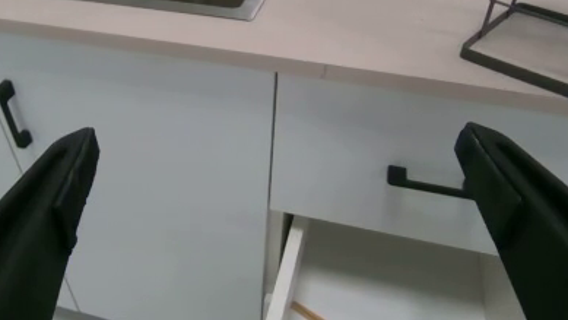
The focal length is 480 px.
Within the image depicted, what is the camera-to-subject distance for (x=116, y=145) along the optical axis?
61.9cm

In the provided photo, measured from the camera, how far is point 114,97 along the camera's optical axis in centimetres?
56.6

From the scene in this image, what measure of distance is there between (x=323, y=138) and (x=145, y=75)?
0.215m

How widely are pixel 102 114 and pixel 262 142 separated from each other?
0.206 metres

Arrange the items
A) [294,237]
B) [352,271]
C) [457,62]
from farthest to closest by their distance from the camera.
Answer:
[352,271], [294,237], [457,62]

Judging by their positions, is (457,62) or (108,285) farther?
(108,285)

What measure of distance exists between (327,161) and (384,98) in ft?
0.353

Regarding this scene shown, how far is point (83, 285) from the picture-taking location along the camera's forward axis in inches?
34.03

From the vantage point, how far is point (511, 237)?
0.113 metres

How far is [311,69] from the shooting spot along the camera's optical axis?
478mm

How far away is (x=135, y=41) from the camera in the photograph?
1.624ft

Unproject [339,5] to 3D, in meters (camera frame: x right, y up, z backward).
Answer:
(0.065, 0.186, -0.584)

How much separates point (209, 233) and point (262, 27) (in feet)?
1.036

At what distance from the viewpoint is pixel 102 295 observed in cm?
87.3

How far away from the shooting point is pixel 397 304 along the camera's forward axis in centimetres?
75.3

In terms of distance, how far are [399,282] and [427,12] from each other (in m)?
0.423

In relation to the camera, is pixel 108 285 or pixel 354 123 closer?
pixel 354 123

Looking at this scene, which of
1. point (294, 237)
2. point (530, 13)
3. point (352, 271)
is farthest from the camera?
point (352, 271)

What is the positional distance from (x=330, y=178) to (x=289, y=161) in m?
0.054

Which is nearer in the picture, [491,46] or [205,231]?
[491,46]

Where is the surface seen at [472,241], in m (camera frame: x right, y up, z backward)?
(0.231, -0.101, -0.606)

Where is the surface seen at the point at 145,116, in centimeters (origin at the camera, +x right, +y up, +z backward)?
(-17.2, 5.4, -57.6)

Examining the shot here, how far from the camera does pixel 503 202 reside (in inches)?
4.48
